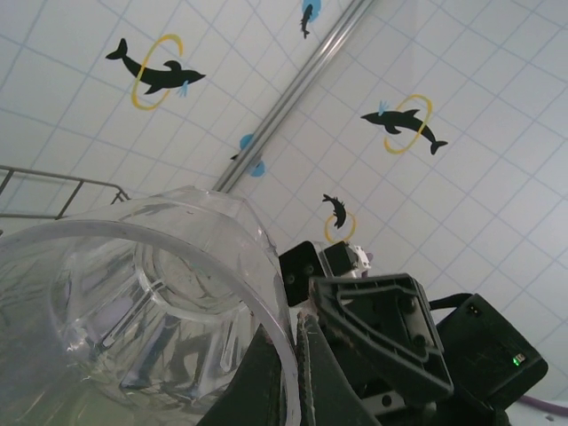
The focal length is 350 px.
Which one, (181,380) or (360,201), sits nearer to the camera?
(181,380)

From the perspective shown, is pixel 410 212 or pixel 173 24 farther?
pixel 410 212

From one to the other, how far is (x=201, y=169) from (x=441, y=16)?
0.619 m

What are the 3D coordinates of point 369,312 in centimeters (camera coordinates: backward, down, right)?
(-18.6, 5.3, 4.6)

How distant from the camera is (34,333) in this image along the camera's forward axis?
0.108m

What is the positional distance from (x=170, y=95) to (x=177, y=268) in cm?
51.7

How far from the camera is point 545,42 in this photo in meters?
0.663

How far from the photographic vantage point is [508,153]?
676mm

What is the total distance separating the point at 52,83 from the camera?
0.442m

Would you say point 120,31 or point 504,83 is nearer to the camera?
point 120,31

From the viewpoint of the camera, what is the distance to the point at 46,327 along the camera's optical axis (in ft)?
0.366

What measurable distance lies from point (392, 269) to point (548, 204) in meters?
0.313

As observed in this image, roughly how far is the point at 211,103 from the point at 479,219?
57.8 cm

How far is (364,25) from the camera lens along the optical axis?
2.600 feet

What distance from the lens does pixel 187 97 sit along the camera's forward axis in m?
0.623

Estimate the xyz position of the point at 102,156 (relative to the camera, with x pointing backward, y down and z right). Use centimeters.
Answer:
(-57.5, -9.7, -30.0)

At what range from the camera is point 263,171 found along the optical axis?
34.22 inches

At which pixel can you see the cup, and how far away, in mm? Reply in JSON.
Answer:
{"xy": [133, 302], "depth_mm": 142}
